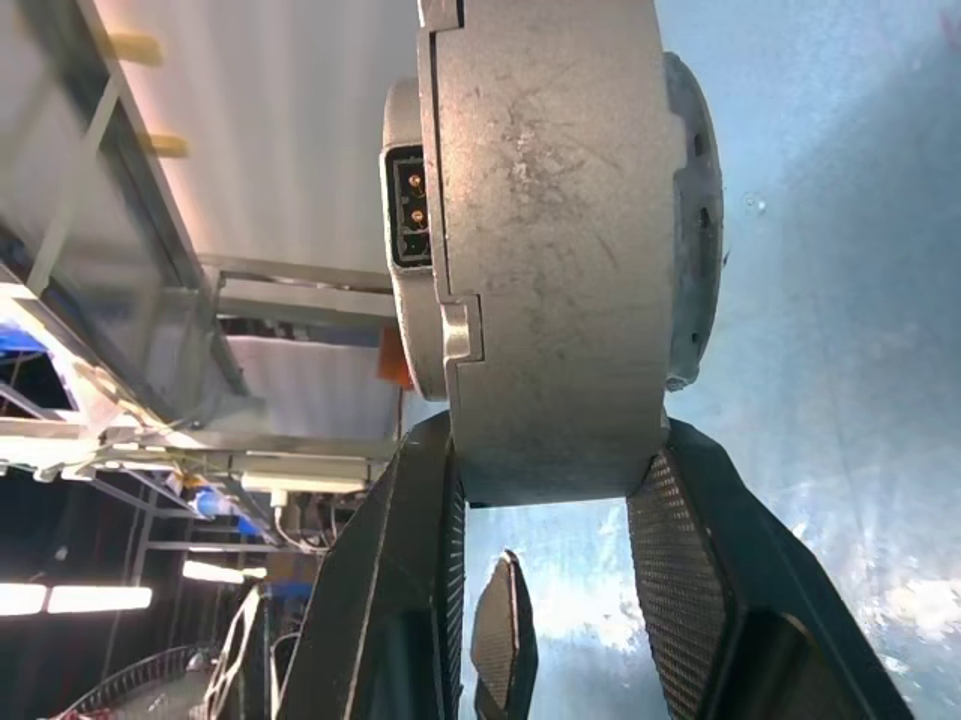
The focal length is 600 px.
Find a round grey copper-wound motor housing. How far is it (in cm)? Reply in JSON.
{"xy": [568, 173], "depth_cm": 7.0}
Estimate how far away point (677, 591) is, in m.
0.071
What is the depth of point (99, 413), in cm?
87.0
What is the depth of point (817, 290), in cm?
16.3
